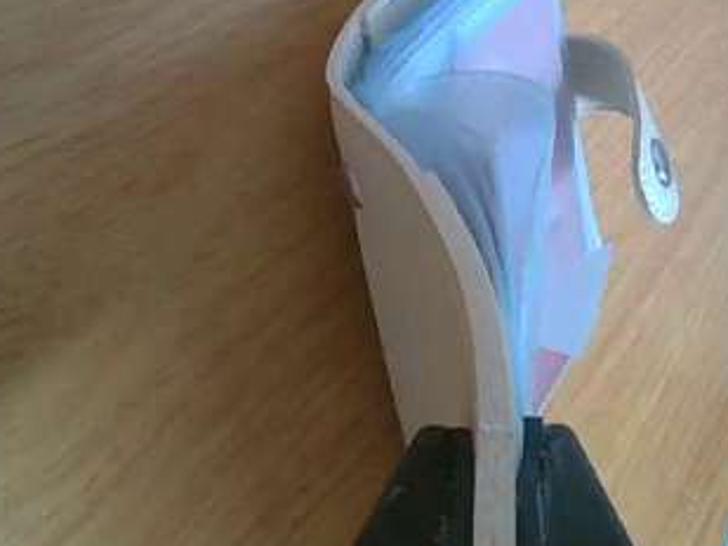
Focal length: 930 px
Question: depth from camera for the spot at pixel (239, 52)
Roughly is fine. Use a full sentence.
Answer: The z-distance from the camera to the spot at pixel (239, 52) is 13 centimetres.

Question: How far off is the spot at pixel (298, 114) from the spot at pixel (93, 525)? Roughly is fine. Use a full sentence.
Answer: In the real scene, the spot at pixel (93, 525) and the spot at pixel (298, 114) are separated by 6 centimetres, point to point.

Question: The spot at pixel (107, 194): more than 20 centimetres from the lens or not? Write 1 for yes and 0 for no.
Answer: 0

